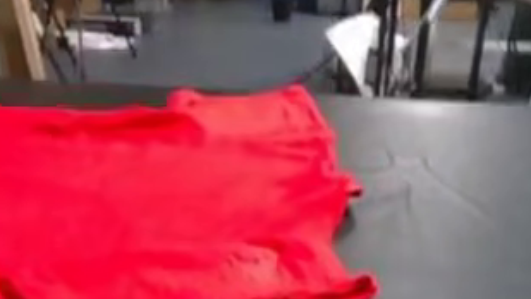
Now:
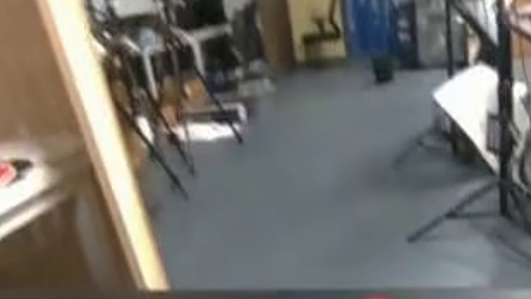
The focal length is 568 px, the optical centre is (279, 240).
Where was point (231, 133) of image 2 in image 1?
[125, 45]
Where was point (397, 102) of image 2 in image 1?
[291, 39]
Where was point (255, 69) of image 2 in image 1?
out of view
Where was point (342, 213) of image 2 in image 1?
hidden
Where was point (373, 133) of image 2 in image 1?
[266, 65]
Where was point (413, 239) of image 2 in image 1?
hidden
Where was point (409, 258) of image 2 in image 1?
hidden
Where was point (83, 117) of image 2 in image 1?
out of view
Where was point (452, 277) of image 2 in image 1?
hidden
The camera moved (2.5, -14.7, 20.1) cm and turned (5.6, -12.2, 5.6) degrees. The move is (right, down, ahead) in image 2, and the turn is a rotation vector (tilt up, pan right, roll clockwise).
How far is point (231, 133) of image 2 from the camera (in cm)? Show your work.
Same point in image 1: (125, 45)
Lens distortion: small
Without the rotation = (125, 45) rotated by (-5.6, 12.2, -5.6) degrees = (237, 120)
Disparity in y = 120 - 133 = -13 px
Pixels from centre = 120 - 240 = -120 px
Depth = (focal length * move down - pixels from centre * move ahead) / disparity = (568 * (-14.7) - (-120) * 20.1) / (-13) = (-8349.6 - (-2412)) / (-13) = -5937.6 / (-13) = 456.7 cm
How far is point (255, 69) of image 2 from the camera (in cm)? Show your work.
Same point in image 1: out of view, so can't triangulate
Estimated depth ~ 611.6 cm
